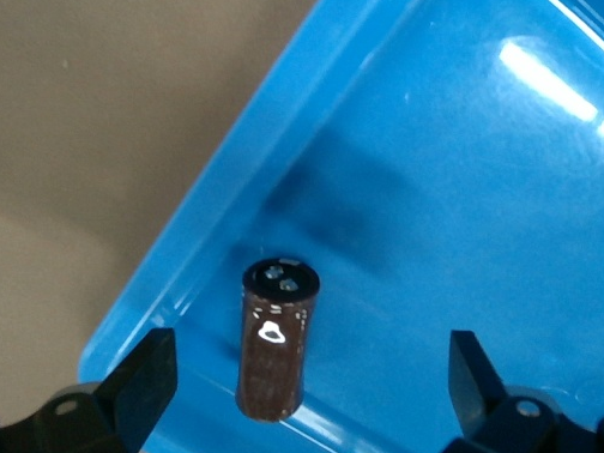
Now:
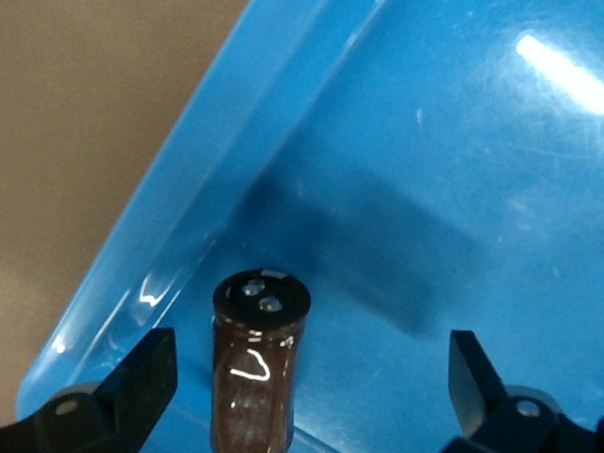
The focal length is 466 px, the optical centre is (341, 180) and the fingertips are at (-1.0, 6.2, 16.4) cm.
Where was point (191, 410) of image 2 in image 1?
[215, 378]
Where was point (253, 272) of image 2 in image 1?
[273, 260]
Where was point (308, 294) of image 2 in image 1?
[318, 277]
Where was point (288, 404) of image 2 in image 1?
[301, 368]
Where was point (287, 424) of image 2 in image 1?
[298, 385]
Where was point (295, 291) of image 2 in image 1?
[308, 276]
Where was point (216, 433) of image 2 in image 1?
[241, 391]
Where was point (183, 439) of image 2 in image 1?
[210, 401]
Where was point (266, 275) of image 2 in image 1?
[283, 262]
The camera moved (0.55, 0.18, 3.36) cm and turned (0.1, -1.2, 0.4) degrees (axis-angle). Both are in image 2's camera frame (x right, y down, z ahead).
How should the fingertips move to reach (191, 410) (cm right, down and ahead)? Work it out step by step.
In image 1: (215, 378)
Lens distortion: small
With the camera's turn undone = (215, 378) rotated by (-0.1, 1.2, -0.4) degrees = (227, 379)
Shift in x = 227 - 191 = 36 px
Pixels from centre = 227 - 341 = -114 px
Depth = (focal length × move right - pixels from centre × move ahead) / shift = (466 × 0.55 - (-114) × 3.36) / 36 = (256.3 - (-383.04)) / 36 = 639.34 / 36 = 17.8 cm
Right of the camera = (x - centre x) × depth / focal length = (191 - 341) × 17.8 / 466 = -5.7 cm
Down from the camera = (y - centre y) × depth / focal length = (410 - 180) × 17.8 / 466 = 8.8 cm
Offset = (right, down, depth) - fingertips = (-5.7, 8.8, 17.8) - (-1.0, 6.2, 16.4) = (-4.7, 2.6, 1.4) cm
If I closed now, would that point be between the fingertips? no
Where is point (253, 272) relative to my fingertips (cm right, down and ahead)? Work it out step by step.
In image 1: (273, 260)
Lens distortion: small
With the camera's turn undone = (273, 260) rotated by (-0.1, 1.2, -0.4) degrees = (283, 261)
Shift in x = 283 - 253 = 30 px
Pixels from centre = 283 - 341 = -58 px
Depth = (focal length × move right - pixels from centre × move ahead) / shift = (466 × 0.55 - (-58) × 3.36) / 30 = (256.3 - (-194.88)) / 30 = 451.18 / 30 = 15.0 cm
Right of the camera = (x - centre x) × depth / focal length = (253 - 341) × 15.0 / 466 = -2.8 cm
Down from the camera = (y - centre y) × depth / focal length = (272 - 180) × 15.0 / 466 = 3.0 cm
Offset = (right, down, depth) - fingertips = (-2.8, 3.0, 15.0) - (-1.0, 6.2, 16.4) = (-1.8, -3.2, -1.4) cm
If I closed now, would that point be between the fingertips? no
